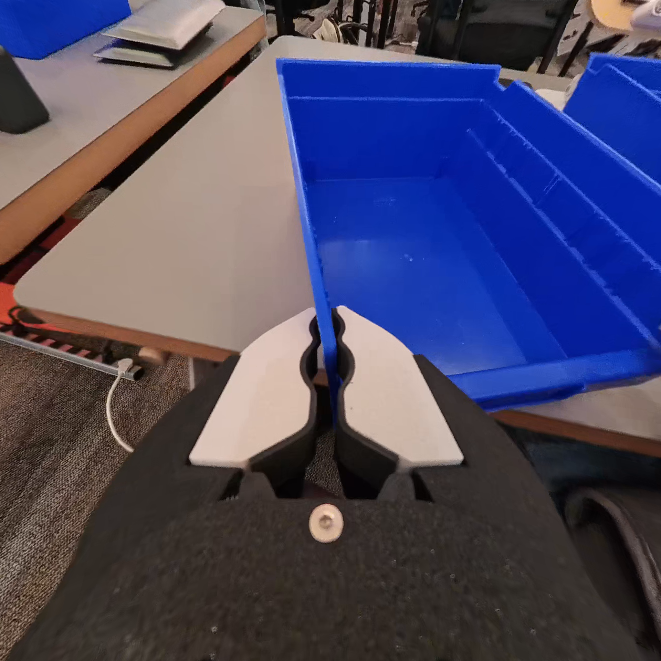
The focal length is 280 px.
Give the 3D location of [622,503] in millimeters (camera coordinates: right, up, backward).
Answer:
(245, -145, -232)

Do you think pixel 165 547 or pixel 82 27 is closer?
pixel 165 547

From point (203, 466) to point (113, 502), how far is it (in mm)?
17

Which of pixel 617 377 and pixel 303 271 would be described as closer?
pixel 617 377

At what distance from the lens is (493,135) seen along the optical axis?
0.264 m

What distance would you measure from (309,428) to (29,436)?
46.24 inches

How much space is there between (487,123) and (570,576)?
0.350 metres

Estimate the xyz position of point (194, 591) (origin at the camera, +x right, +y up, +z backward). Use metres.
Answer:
(-0.020, -0.039, -0.041)

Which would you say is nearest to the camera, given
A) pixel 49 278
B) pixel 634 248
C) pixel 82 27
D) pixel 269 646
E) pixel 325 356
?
pixel 269 646

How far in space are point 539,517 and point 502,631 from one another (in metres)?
0.023

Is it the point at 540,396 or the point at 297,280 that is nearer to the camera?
the point at 540,396

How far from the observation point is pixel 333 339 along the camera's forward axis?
0.112 meters

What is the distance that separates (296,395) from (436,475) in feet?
0.132

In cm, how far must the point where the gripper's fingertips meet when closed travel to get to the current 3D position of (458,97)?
28.3

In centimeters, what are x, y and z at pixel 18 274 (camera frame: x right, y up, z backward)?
(-28.9, 5.1, -25.7)

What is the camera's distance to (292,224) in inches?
11.03

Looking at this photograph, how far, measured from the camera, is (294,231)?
0.905ft

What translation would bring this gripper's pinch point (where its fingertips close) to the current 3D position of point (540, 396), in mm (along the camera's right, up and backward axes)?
(115, -45, -7)

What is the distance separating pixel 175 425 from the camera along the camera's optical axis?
0.071 m

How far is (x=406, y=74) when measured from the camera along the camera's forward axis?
9.97 inches

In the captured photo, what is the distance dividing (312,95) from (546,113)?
19.6 cm

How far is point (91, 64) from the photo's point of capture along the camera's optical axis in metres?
0.391

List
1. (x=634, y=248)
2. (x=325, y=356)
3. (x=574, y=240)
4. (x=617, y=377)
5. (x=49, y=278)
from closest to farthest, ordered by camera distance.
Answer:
(x=325, y=356)
(x=617, y=377)
(x=634, y=248)
(x=574, y=240)
(x=49, y=278)

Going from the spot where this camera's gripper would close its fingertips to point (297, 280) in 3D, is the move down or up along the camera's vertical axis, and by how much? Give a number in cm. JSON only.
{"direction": "up", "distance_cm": 3.4}

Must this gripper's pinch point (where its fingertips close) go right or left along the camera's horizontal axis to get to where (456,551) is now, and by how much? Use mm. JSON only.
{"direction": "right", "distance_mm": 22}

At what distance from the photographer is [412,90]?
26.4 cm

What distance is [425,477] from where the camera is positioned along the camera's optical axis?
2.37 inches
